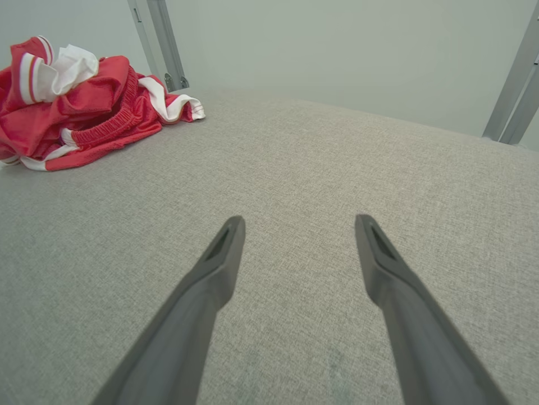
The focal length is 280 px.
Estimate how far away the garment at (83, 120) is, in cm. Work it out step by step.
True size ≈ 13.3 cm
Edges: (72, 166), (98, 59)
Apparent size = √((98 - 72)² + (166 - 59)²) = 110 px
Distance = focal length × true size / apparent size = 280 × 13.3 / 110 = 33.9 cm
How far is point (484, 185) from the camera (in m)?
0.268
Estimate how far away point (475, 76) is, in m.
0.555
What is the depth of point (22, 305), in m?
0.215
